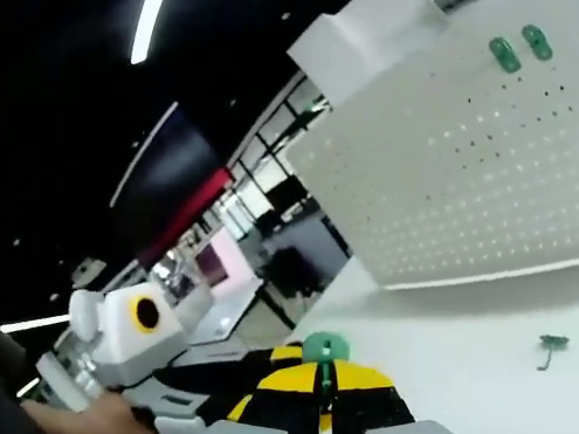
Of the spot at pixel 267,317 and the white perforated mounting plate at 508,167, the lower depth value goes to the white perforated mounting plate at 508,167.
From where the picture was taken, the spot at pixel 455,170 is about 281 mm away.
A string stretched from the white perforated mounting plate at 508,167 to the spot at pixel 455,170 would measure 78 mm.
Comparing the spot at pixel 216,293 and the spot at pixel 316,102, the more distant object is the spot at pixel 316,102.
